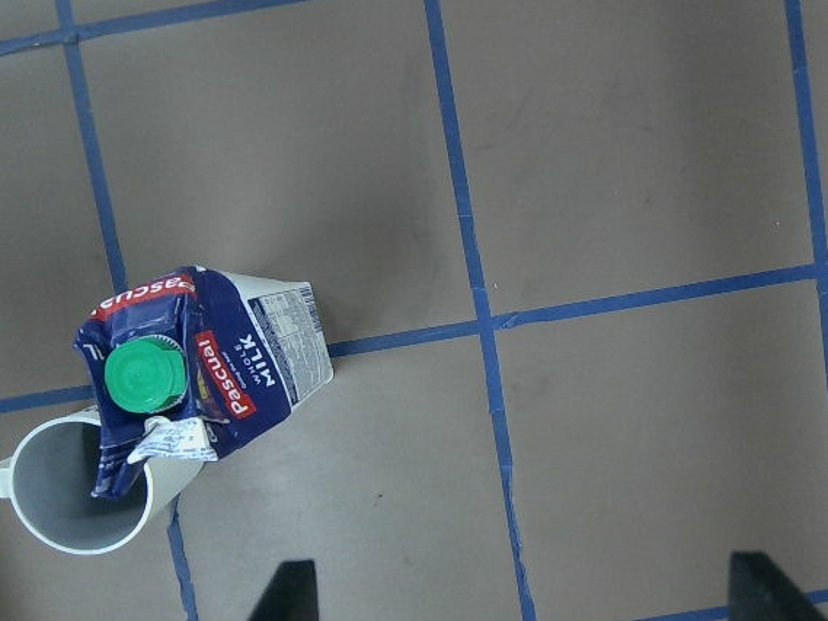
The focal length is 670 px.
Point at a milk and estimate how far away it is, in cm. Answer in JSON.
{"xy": [205, 362], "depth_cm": 30.3}
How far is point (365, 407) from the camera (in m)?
0.479
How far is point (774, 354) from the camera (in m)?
0.477
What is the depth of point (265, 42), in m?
0.449
